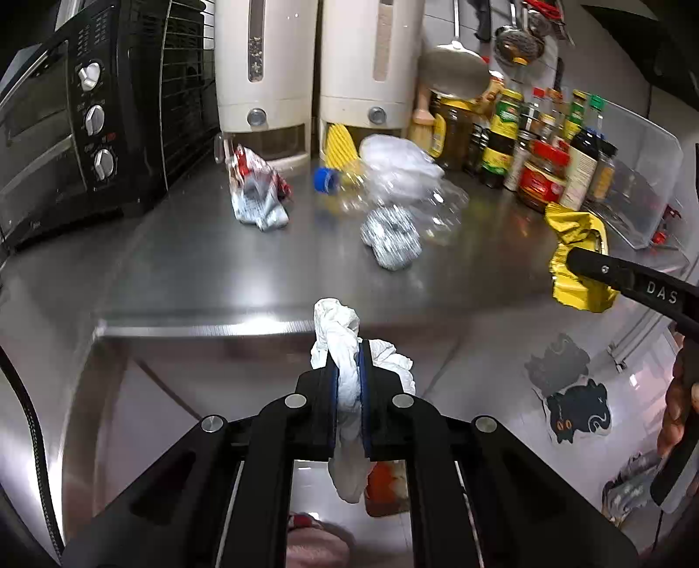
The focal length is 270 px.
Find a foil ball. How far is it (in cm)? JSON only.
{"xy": [388, 236], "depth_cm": 21.8}
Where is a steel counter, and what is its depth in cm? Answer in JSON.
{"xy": [196, 258], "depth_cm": 22.2}
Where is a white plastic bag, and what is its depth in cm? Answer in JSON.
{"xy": [397, 161], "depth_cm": 28.9}
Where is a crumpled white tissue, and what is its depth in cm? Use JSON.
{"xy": [344, 344], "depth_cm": 10.9}
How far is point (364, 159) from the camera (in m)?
0.295
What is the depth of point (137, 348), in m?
0.162
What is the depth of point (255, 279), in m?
0.207
